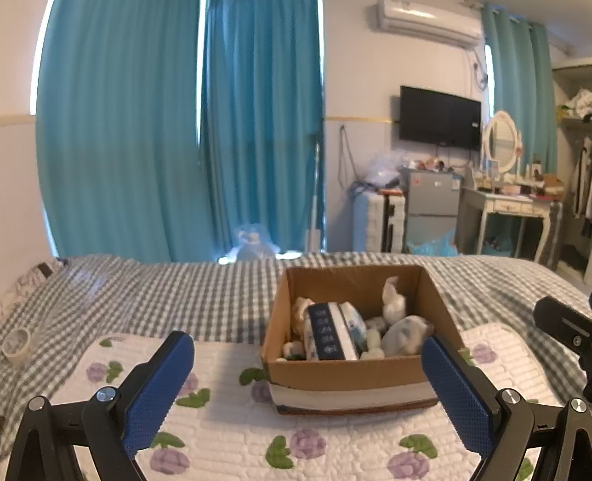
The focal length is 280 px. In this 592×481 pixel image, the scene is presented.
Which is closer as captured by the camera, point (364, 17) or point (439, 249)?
point (439, 249)

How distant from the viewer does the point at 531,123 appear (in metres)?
1.713

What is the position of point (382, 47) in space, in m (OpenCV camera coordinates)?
(0.655, -1.519, 1.761)

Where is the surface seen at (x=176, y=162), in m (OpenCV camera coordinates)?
(-0.747, -0.490, 1.618)

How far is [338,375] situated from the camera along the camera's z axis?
259mm

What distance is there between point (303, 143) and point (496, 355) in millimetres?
2033

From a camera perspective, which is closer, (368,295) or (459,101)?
(368,295)

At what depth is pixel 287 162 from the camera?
216.6 cm

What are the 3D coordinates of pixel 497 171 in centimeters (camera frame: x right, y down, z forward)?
(164.0, -59.2, 185.0)

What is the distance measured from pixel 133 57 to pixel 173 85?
1.515 feet

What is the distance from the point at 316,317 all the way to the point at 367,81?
81.57 inches

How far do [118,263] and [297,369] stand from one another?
0.663m

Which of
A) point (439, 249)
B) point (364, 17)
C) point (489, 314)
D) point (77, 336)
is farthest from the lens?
point (364, 17)

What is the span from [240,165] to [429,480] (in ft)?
7.300

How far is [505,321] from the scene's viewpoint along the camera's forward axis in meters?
0.413

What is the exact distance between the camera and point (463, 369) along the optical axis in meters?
0.078

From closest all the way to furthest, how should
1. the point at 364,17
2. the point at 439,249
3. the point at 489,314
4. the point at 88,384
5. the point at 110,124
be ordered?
the point at 88,384 → the point at 489,314 → the point at 110,124 → the point at 439,249 → the point at 364,17

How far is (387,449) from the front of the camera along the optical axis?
0.809ft

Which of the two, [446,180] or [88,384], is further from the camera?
[446,180]

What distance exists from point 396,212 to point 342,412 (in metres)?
1.608

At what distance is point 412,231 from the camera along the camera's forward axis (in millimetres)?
1793

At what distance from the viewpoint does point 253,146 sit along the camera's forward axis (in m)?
2.130

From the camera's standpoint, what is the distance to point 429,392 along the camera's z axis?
27.3cm
